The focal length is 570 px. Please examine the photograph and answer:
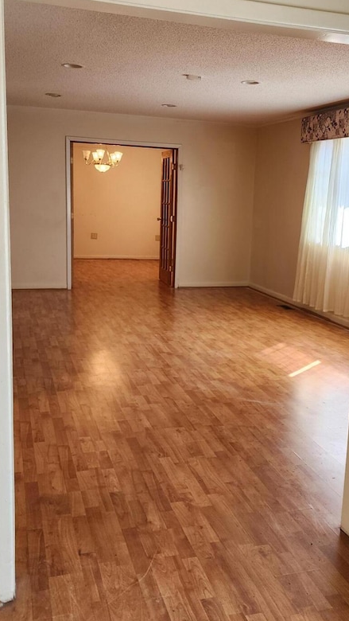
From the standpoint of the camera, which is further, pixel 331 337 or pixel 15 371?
pixel 331 337

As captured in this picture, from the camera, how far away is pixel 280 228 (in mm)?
8020

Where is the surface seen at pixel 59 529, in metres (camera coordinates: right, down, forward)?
(-0.50, 0.95, 2.54)

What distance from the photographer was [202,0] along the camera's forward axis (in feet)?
6.25

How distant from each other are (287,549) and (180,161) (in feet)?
22.2

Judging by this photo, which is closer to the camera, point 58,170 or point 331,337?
point 331,337

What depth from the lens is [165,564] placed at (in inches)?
91.0

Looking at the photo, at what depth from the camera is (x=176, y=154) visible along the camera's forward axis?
8363 mm

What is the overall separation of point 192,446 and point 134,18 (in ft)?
8.54

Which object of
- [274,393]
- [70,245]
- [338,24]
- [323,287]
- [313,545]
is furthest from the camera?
[70,245]

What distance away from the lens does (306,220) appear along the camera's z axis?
7.13 meters

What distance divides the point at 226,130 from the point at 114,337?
430cm

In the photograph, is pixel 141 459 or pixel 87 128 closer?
pixel 141 459

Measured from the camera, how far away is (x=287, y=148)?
770 cm

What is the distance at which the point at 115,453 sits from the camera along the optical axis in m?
3.25

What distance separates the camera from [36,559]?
2.34m

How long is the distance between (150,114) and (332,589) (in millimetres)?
6896

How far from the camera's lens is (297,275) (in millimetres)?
7410

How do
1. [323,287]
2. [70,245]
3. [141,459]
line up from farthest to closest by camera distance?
[70,245], [323,287], [141,459]

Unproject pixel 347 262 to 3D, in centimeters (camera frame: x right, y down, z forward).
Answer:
(195, -54, 637)

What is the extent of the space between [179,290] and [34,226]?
2256 millimetres

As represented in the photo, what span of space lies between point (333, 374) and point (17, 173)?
524 cm

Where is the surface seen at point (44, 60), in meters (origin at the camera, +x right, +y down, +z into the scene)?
(-1.09, -2.09, 4.82)
